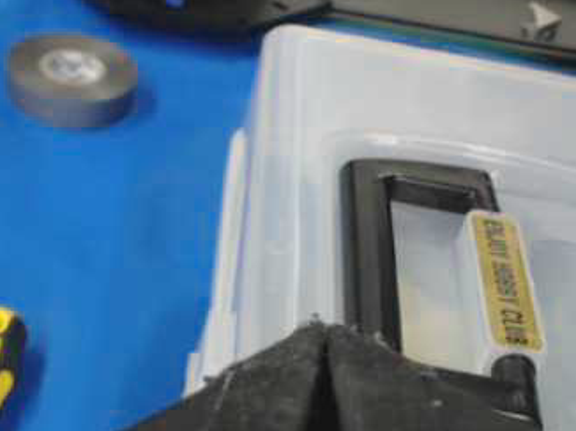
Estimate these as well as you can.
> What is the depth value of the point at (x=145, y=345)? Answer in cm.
Estimated at 50.1 cm.
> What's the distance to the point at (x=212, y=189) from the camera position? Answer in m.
It's about 0.601 m away.
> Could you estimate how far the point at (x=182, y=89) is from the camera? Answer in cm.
It's about 67.1 cm away.
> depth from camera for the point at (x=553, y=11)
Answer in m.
Roughly 0.856 m from the viewpoint.
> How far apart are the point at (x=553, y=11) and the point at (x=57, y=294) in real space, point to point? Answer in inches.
They're about 19.2 in apart.
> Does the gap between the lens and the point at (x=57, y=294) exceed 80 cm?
nope
